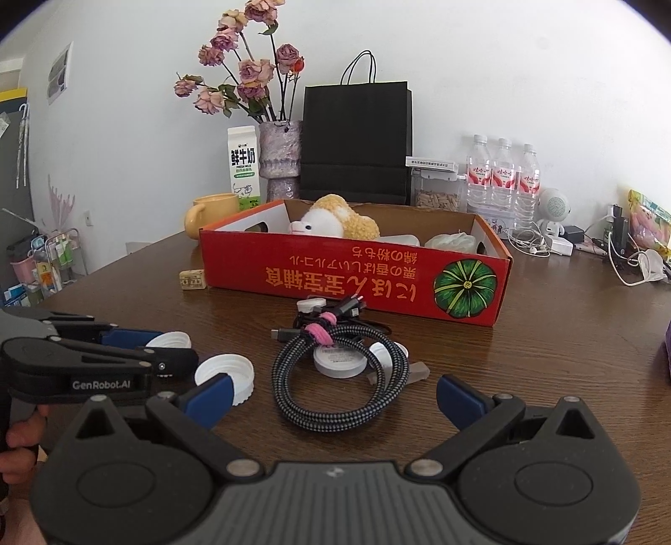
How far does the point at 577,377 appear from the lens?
203 mm

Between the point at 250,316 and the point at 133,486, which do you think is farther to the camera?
the point at 250,316

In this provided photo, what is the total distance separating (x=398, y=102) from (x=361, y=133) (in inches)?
4.36

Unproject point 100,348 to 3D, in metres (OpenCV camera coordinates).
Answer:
(-0.127, 0.025, 0.131)

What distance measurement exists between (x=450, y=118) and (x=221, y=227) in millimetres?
610

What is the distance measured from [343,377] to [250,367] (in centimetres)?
6.6

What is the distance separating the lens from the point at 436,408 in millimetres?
191

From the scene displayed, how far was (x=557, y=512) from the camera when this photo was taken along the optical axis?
0.034 meters

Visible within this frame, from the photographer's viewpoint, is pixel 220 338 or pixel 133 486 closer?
pixel 133 486

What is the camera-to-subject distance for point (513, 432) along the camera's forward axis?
0.246 ft

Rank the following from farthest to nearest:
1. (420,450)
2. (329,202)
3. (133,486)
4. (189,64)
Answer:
(189,64) > (329,202) > (420,450) > (133,486)

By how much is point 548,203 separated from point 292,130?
2.077 ft

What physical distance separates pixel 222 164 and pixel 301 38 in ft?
1.541

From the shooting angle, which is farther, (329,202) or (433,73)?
(433,73)

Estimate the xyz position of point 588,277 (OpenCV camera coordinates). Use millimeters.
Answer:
(451, -45, 422)

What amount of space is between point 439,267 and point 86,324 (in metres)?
0.297

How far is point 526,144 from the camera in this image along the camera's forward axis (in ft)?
1.861

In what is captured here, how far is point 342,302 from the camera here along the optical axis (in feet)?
0.805

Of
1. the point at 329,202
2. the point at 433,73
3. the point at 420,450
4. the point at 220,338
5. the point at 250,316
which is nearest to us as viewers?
the point at 420,450

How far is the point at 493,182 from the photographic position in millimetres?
620

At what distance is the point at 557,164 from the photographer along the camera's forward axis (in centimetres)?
57.2

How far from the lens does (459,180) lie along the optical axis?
592 millimetres

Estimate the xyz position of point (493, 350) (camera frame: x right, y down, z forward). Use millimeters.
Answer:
(136, 42, 245)
